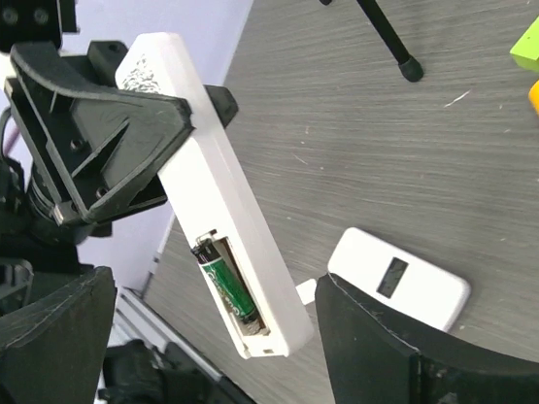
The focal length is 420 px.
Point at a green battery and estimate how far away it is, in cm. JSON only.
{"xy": [230, 288], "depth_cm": 18.1}
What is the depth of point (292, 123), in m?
0.575
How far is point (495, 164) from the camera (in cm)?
35.7
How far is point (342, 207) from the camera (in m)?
0.471
